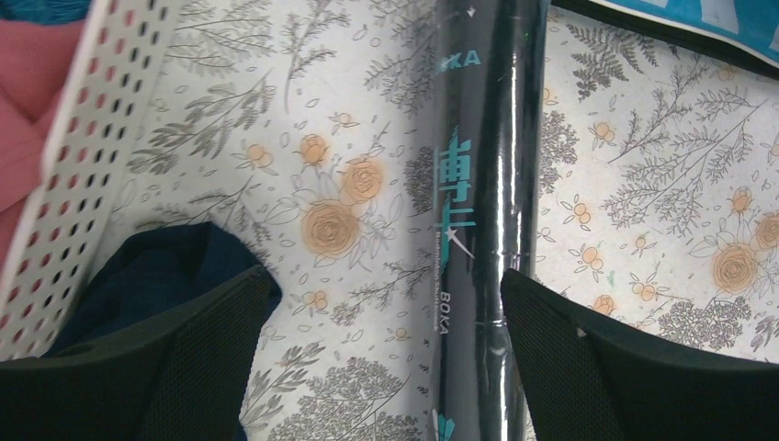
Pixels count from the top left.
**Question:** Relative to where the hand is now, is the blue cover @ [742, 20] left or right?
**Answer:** Right

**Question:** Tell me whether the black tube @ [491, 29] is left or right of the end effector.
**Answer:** Right

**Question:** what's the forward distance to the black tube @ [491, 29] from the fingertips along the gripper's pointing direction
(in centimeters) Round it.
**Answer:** Around 13 cm

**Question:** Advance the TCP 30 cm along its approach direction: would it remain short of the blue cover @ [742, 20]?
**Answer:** No

